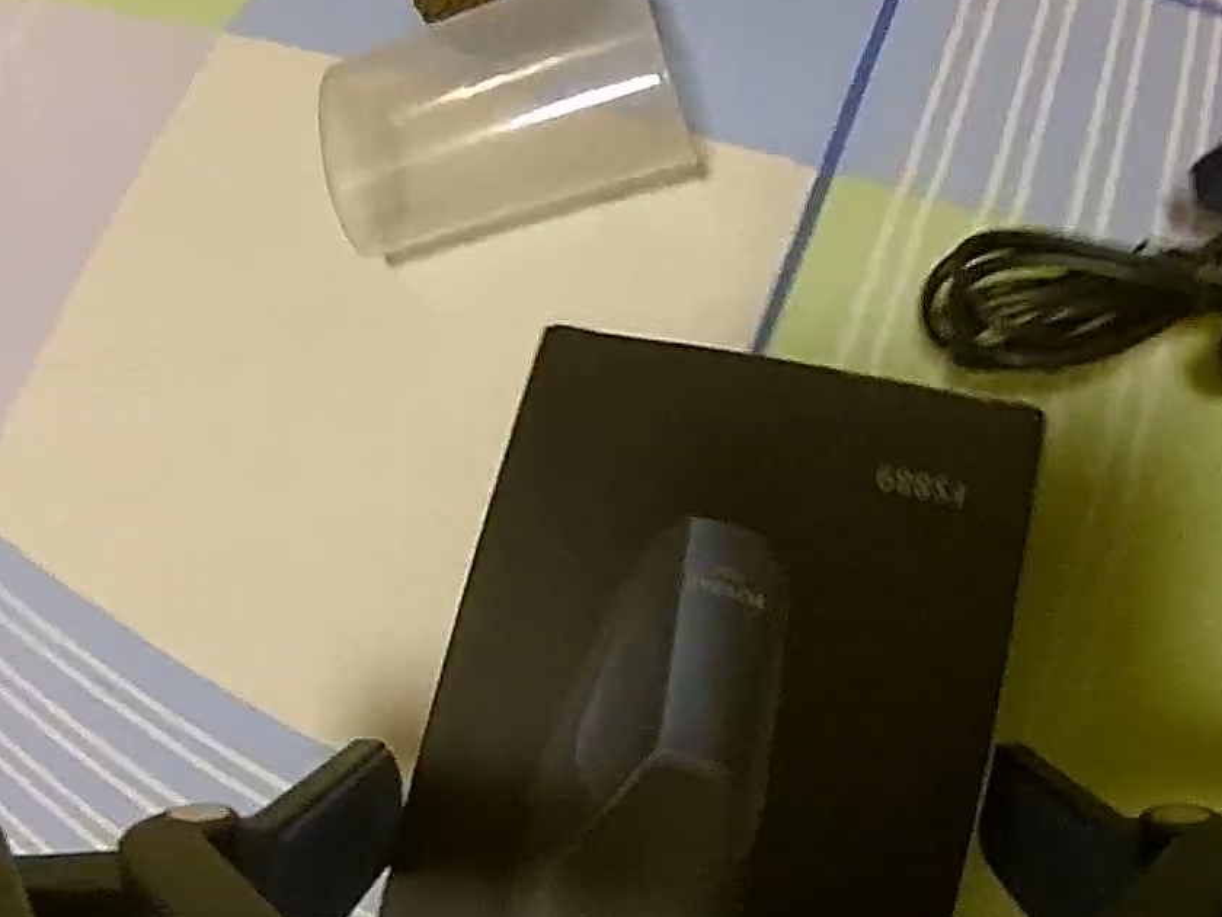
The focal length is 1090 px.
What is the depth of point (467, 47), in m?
0.199
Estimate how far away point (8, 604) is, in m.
0.212
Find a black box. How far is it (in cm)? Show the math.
Position in the image: (700, 777)
Opposite edges: (438, 684), (981, 786)
Size in pixels = √((981 − 438)² + (786 − 684)²) = 552 px
Actual size ≈ 7.2 cm
Distance = focal length × actual size ÷ size in pixels = 1090 × 7.2 ÷ 552 = 14.2 cm
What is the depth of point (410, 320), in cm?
21.7
